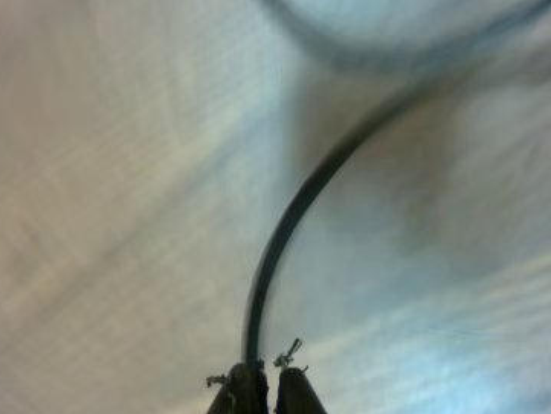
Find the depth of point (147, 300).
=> Its depth is about 27.2 centimeters.
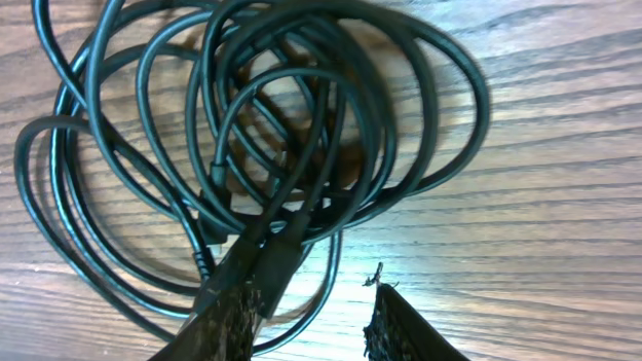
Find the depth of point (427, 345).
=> Its depth is about 6.1 centimeters.
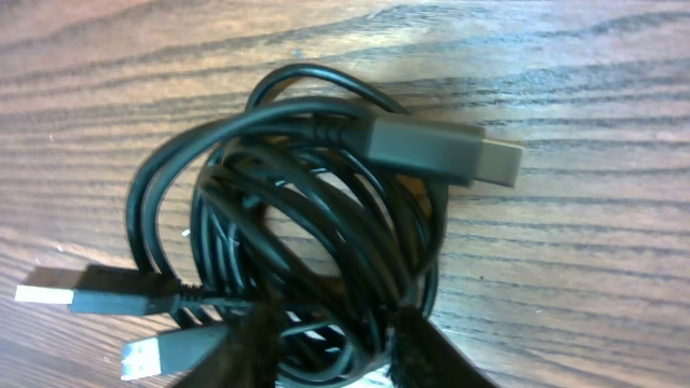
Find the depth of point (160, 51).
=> Its depth is about 14.7 centimeters.
